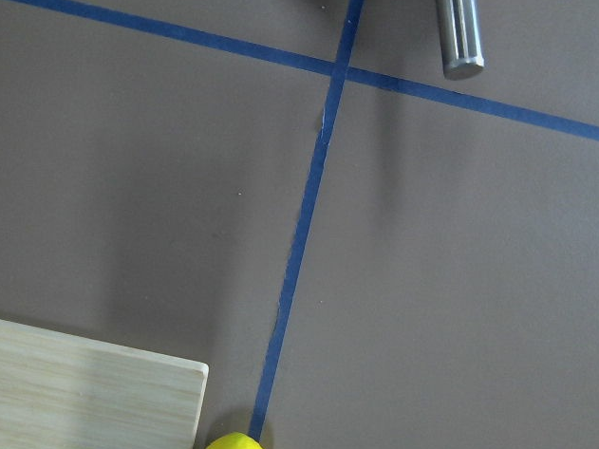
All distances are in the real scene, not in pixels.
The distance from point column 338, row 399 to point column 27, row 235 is 267 mm.
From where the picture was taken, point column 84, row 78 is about 323 mm away.
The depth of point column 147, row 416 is 329 mm.
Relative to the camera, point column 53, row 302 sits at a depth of 332 mm.
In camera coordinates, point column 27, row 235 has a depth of 329 mm.
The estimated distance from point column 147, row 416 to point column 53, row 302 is 111 mm.
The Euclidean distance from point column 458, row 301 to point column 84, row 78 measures 328 mm.
